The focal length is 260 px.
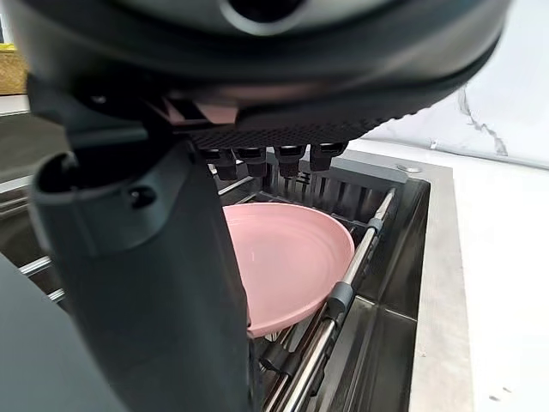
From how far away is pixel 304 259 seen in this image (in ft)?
0.792

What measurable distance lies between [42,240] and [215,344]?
0.044m

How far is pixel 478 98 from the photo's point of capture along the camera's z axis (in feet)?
1.190

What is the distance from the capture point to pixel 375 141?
0.455 metres

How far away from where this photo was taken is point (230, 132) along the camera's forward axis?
6.7 cm

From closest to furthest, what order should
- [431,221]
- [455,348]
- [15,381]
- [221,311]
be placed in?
[221,311] < [15,381] < [455,348] < [431,221]

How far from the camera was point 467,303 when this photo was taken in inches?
6.19

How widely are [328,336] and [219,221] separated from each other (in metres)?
0.114

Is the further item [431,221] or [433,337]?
[431,221]

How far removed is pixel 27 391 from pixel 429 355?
171 mm

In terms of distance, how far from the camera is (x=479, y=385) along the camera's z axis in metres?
0.115

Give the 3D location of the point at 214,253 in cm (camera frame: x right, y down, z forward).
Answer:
(-1.6, 1.1, 6.5)

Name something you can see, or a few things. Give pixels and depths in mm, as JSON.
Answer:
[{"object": "plate", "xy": [286, 262], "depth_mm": 245}]

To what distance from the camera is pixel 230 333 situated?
0.071 metres

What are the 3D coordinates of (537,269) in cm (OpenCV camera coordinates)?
(19.0, 4.3, 18.7)

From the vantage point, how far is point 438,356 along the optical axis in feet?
0.403

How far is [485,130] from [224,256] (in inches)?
18.00

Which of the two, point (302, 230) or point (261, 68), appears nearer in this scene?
point (261, 68)
